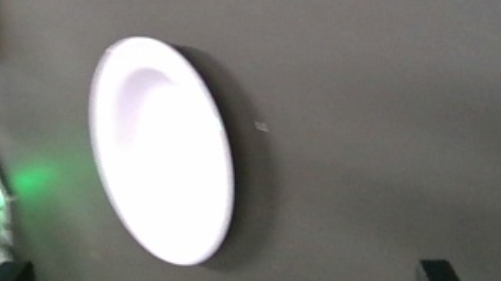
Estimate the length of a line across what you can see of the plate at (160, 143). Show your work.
Actual size ≈ 21.9 cm
Edges: (124, 39), (199, 261)
Size in pixels = sqrt((199 - 124)^2 + (261 - 39)^2) = 234 px
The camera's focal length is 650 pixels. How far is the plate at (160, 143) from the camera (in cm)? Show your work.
Depth = focal length * actual size / size in pixels = 650 * 21.9 / 234 = 60.8 cm
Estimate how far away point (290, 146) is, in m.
0.532
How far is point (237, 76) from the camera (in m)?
0.564
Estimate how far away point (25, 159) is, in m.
0.944
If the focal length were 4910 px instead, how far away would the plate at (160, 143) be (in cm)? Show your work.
Depth = focal length * actual size / size in pixels = 4910 * 21.9 / 234 = 459.5 cm
